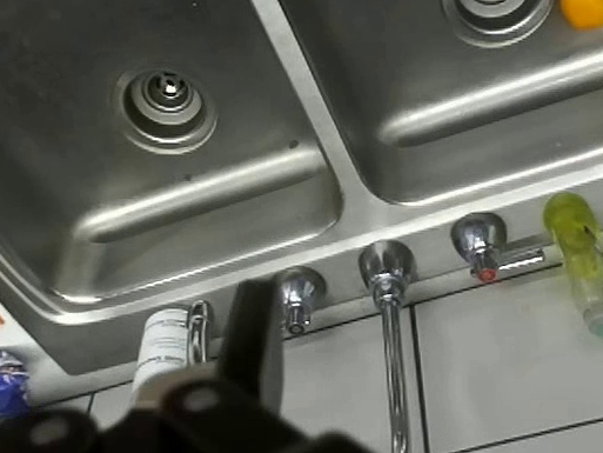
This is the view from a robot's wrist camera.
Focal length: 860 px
Tell me if point (518, 286) is beyond 200 centimetres from the camera.

no

Which is nearer to the camera, would you say: point (173, 418) or point (40, 25)?

point (173, 418)

nearer the camera? point (301, 270) or point (234, 439)

point (234, 439)

Can you tell how far point (100, 361) is from the camera? Round it. Don't use digits.

ninety-seven centimetres

What's the camera depth reading for point (142, 101)? Round it. Don't use digits.

ninety-two centimetres

Find the distance between point (100, 361) and point (234, 439). Round it. Don't use digits.

ninety centimetres

